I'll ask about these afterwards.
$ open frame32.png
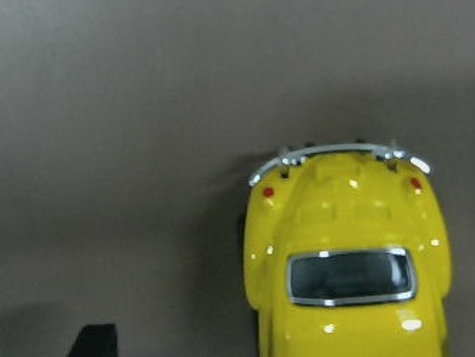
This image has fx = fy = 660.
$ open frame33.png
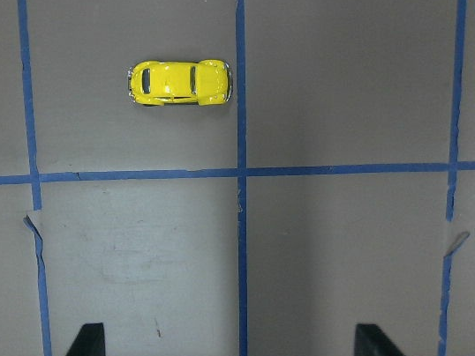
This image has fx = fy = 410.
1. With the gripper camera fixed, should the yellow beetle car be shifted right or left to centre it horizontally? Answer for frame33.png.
right
